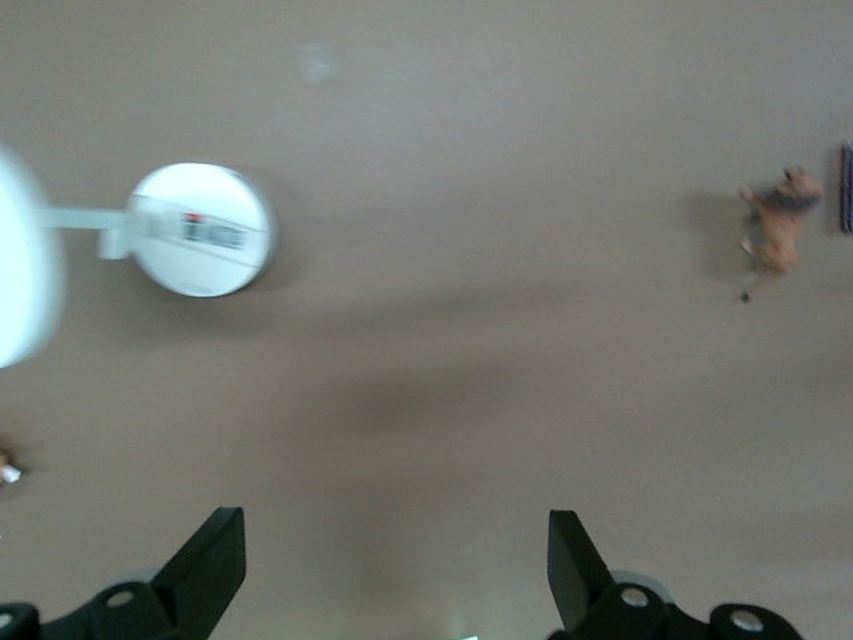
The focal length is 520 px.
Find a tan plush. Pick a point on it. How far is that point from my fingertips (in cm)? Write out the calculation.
Where the fingertips would meet: pixel (398, 521), depth ≈ 16.4 cm
Tan plush: pixel (783, 207), depth ≈ 46.8 cm
Forward = object depth − fingertip depth = 46.8 − 16.4 = 30.4 cm
Right of the fingertips ≈ 33.2 cm
Down from the fingertips ≈ -17.1 cm
Distance = √(forward² + right² + down²) = √(30.4² + 33.2² + (-17.1)²) = 48.2 cm
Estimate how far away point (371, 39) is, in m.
0.45
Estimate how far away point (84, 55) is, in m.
0.44
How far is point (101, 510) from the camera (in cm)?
55.3
